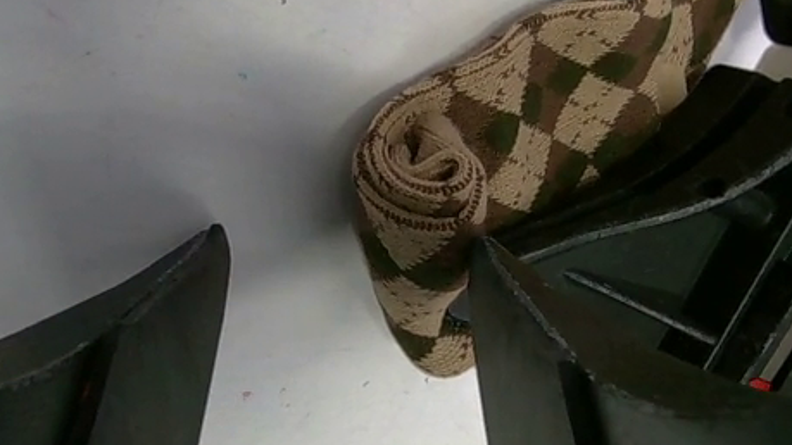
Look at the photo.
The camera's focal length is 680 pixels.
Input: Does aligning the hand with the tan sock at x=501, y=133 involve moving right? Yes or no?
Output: Yes
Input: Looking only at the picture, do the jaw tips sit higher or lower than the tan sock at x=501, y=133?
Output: Lower
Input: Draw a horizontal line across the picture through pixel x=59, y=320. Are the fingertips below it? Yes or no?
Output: No
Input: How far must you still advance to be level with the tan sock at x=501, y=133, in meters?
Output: 0.041 m
